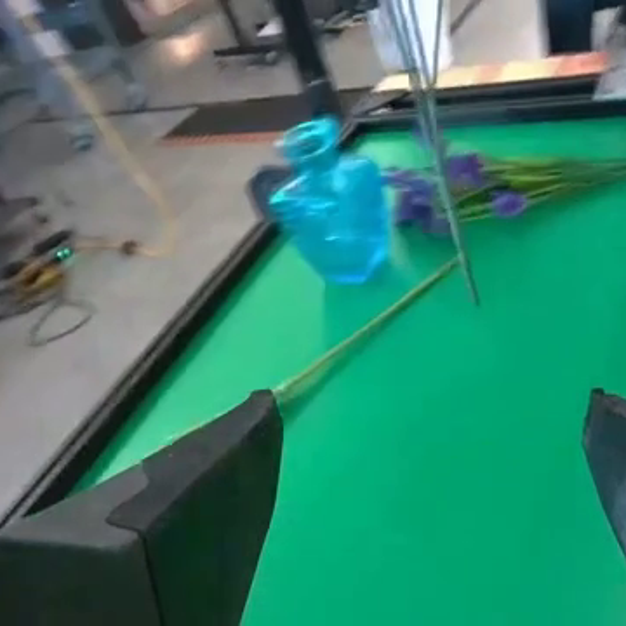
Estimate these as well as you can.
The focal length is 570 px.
Input: gripper to the blue vase: go left or go right?
Output: left
Input: Where along the depth axis is the blue vase, counting from the camera?
Output: 41.9 centimetres
